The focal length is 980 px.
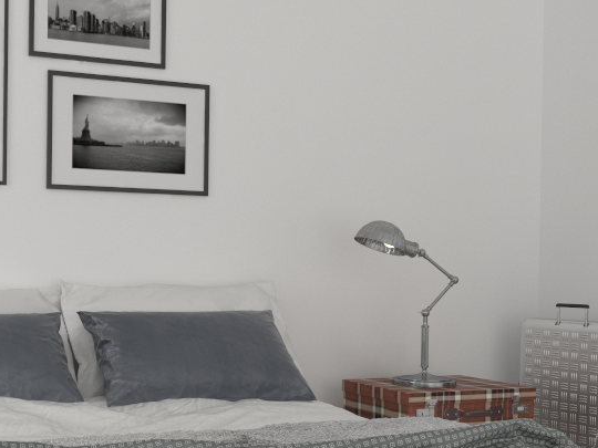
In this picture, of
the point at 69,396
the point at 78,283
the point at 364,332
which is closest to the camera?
the point at 69,396

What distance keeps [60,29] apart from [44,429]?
1818 mm

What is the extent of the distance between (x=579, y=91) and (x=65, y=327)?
110 inches

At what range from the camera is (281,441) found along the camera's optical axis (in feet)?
8.57

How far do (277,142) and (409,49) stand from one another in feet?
2.82

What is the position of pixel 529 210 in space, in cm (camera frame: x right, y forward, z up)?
(118, 519, 6)

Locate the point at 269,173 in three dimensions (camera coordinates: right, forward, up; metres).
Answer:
(-0.14, 4.47, 0.23)

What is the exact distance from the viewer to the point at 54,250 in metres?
3.98

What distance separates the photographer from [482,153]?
16.6 ft

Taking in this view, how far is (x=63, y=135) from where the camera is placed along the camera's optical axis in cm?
401

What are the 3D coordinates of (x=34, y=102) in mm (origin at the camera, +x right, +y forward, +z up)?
(-1078, 3967, 499)

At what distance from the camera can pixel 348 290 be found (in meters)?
4.65

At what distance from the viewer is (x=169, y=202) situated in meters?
4.24

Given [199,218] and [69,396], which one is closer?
[69,396]

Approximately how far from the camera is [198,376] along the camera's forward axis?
11.5 ft

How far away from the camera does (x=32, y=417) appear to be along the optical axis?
3.03 meters

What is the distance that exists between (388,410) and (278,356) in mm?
618

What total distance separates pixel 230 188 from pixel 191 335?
0.94 meters

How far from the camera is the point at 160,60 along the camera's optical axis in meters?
4.23

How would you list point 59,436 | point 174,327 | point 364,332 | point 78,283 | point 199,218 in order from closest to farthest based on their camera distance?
1. point 59,436
2. point 174,327
3. point 78,283
4. point 199,218
5. point 364,332

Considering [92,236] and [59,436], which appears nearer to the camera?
[59,436]

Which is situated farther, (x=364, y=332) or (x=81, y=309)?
(x=364, y=332)

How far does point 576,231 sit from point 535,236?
0.26 metres
